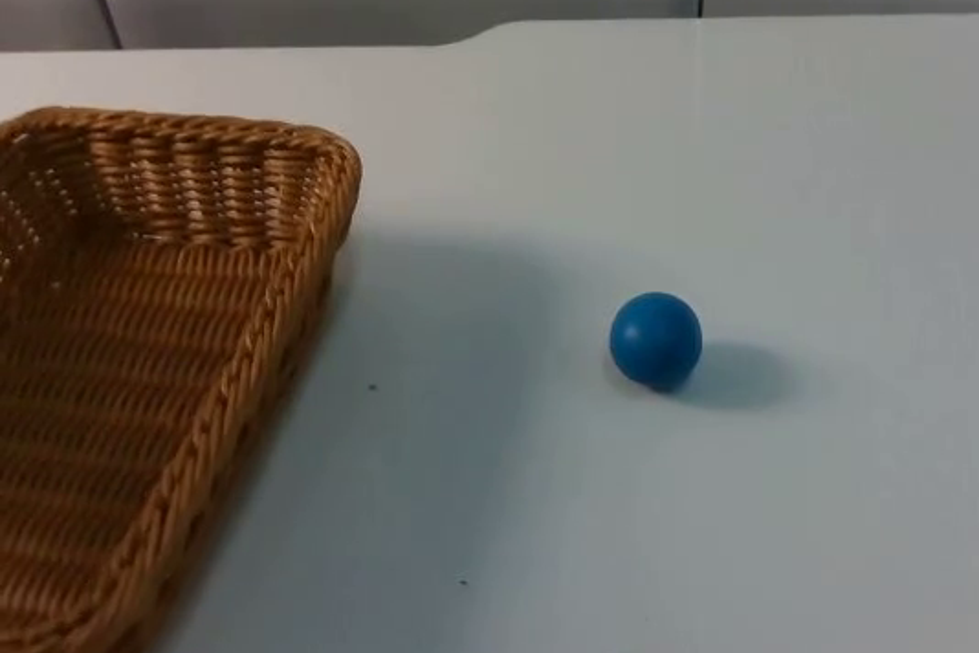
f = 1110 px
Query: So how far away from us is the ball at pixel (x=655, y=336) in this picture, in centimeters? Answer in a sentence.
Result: In this image, the depth of the ball at pixel (x=655, y=336) is roughly 49.6 centimeters.
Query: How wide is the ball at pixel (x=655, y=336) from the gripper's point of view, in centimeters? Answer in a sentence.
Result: The width across the ball at pixel (x=655, y=336) works out to 4.2 centimeters.
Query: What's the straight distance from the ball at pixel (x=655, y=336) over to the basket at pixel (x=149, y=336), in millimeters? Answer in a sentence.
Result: A string stretched from the ball at pixel (x=655, y=336) to the basket at pixel (x=149, y=336) would measure 242 millimeters.
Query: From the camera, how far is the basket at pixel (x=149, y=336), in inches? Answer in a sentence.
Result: The z-distance from the camera to the basket at pixel (x=149, y=336) is 21.1 inches.
